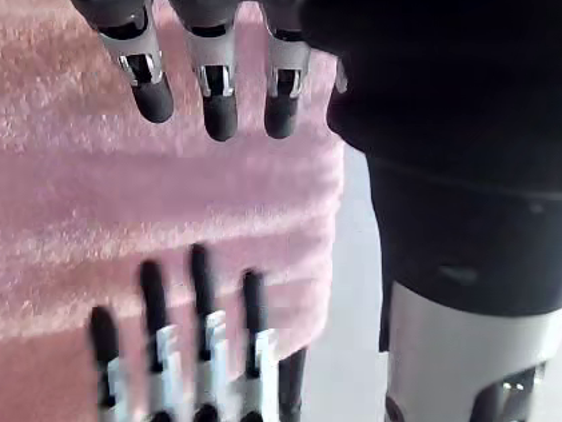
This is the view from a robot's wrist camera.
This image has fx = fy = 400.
Input: Give an estimate of the distance between the point at (x=473, y=414) and the point at (x=502, y=255). [inches]
Output: 2.1
Input: I want to know how far the point at (x=447, y=159) is from the point at (x=391, y=92). [inches]
Output: 0.5
Input: Along the viewing direction, how far away is the point at (x=502, y=255) in inches?
Output: 2.9
